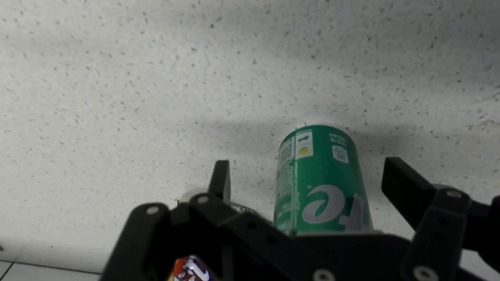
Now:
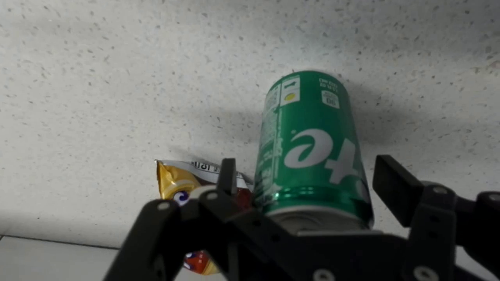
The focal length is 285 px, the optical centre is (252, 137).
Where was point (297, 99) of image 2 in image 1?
[311, 154]
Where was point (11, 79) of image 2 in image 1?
[47, 123]
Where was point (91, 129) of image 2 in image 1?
[115, 167]
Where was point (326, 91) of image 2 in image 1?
[336, 146]
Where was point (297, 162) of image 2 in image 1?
[314, 217]
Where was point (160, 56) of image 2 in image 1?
[185, 109]
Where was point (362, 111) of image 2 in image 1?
[368, 158]
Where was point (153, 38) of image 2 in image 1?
[181, 94]
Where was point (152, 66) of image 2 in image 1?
[177, 117]
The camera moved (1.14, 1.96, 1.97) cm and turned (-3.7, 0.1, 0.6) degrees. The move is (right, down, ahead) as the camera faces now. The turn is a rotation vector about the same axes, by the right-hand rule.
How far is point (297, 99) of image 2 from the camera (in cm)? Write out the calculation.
In image 1: (311, 154)
Lens distortion: small
Without the rotation = (311, 154) rotated by (3.7, -0.1, -0.6) degrees = (310, 135)
Shift in y = 135 − 99 = 36 px
Pixels from centre = 135 − 137 = -2 px
Depth = (focal length × move down − pixels from centre × move ahead) ÷ shift = (285 × 1.96 − (-2) × 1.97) ÷ 36 = (558.6 − (-3.94)) ÷ 36 = 562.54 ÷ 36 = 15.6 cm
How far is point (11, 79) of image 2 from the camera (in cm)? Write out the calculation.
In image 1: (47, 123)
Lens distortion: small
Without the rotation = (47, 123) rotated by (3.7, -0.1, -0.6) degrees = (45, 107)
Shift in x = 45 − 11 = 34 px
Pixels from centre = 45 − 252 = -207 px
Depth = (focal length × move right − pixels from centre × move ahead) ÷ shift = (285 × 1.14 − (-207) × 1.97) ÷ 34 = (324.9 − (-407.79)) ÷ 34 = 732.69 ÷ 34 = 21.5 cm
